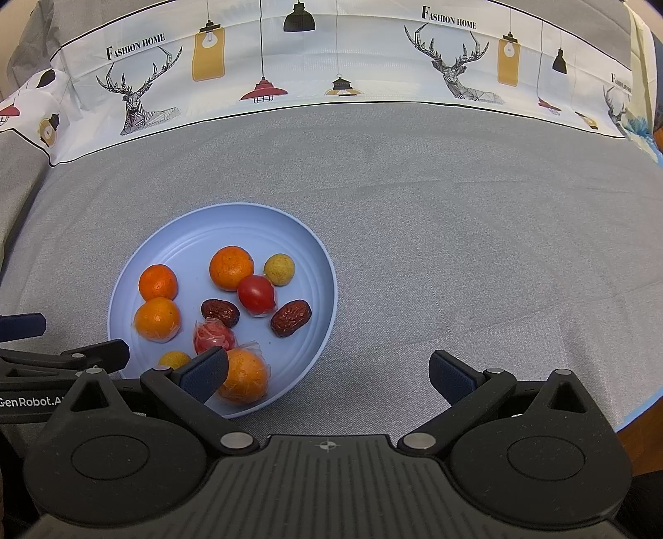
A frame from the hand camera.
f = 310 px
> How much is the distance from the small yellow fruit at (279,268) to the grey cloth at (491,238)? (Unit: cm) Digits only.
21.4
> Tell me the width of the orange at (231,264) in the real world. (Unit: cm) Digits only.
3.7
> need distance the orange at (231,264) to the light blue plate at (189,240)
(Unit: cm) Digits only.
7.4
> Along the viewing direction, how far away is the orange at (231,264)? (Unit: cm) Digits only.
24.0
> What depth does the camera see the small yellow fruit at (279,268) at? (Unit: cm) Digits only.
24.7
